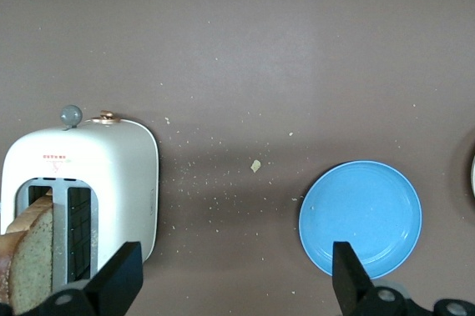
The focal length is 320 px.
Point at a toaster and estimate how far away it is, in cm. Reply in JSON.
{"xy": [95, 164], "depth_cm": 34.7}
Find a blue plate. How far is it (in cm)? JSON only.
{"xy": [362, 203], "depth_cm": 52.6}
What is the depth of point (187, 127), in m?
0.51
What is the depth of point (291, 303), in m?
0.54
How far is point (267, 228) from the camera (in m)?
0.53
